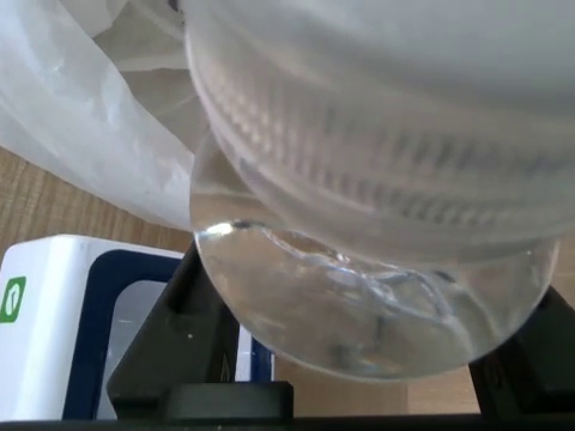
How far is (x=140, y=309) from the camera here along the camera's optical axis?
180 millimetres

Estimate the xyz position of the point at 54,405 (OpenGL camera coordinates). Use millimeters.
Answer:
(-92, -75, -151)

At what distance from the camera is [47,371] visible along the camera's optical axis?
0.153 metres

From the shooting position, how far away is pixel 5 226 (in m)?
0.193

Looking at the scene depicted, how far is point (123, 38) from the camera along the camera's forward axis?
0.256m

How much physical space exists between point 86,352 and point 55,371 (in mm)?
12

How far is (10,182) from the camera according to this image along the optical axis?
198mm

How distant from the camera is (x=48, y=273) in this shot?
16.4 centimetres

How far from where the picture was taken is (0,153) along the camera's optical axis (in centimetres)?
19.6

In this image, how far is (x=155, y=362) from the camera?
0.072m

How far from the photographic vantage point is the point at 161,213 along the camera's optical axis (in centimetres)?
20.0

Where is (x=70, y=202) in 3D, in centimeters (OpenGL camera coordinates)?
(-12.3, 0.7, -21.7)

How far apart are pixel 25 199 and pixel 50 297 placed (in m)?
0.070

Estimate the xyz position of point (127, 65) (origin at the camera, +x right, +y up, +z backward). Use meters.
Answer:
(-0.107, 0.101, -0.256)

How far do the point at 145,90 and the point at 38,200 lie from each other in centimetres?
10.4
